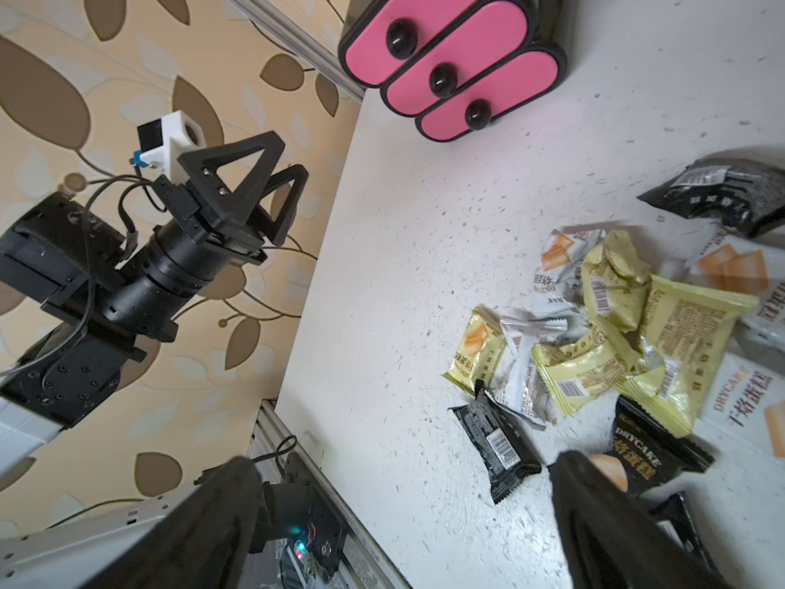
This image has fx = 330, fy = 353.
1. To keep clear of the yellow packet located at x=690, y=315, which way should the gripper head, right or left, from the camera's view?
left
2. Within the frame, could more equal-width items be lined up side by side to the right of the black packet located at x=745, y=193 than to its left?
no
